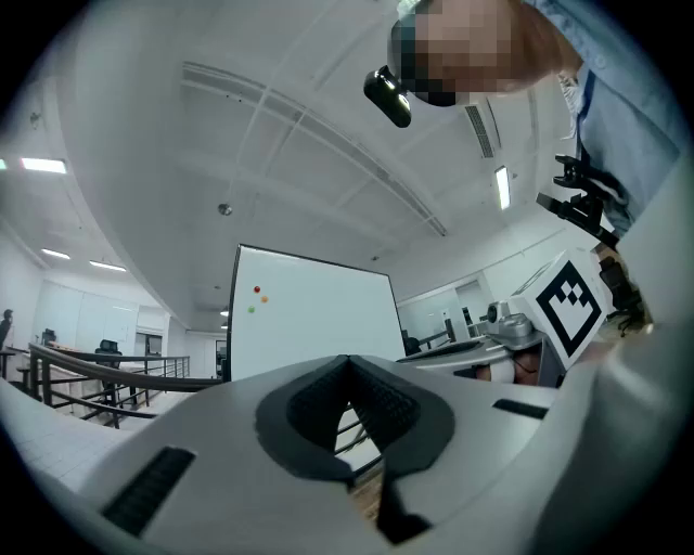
extra camera distance the spot at (373, 265) compared to the whiteboard @ (313, 315)	405 cm
depth excess of the spot at (427, 332) over the spot at (488, 236)	94 cm
depth to the spot at (203, 240)	269 cm
direct distance the spot at (466, 218)–the whiteboard @ (313, 315)	458 cm
the spot at (488, 236)–the spot at (435, 272) distance	162 cm
the spot at (341, 257) z-depth	430 cm
camera range to the spot at (466, 218)	356 cm
distance the spot at (427, 332) to the spot at (203, 240)	585 cm
